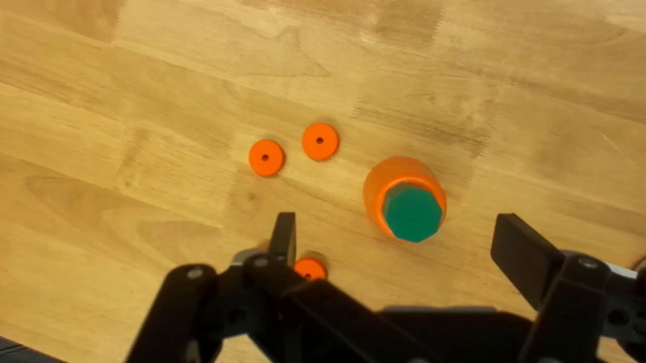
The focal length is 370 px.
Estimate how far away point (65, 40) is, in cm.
40.0
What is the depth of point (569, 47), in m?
0.345
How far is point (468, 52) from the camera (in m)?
0.356
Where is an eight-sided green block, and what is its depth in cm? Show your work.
Position in the image: (411, 209)
Endpoints: (396, 185), (426, 238)
Apparent span = sqrt((426 - 396)^2 + (238 - 185)^2) = 61 px
Real span: about 4.6 cm
Depth = focal length * real span / apparent span = 370 * 4.6 / 61 = 27.9 cm
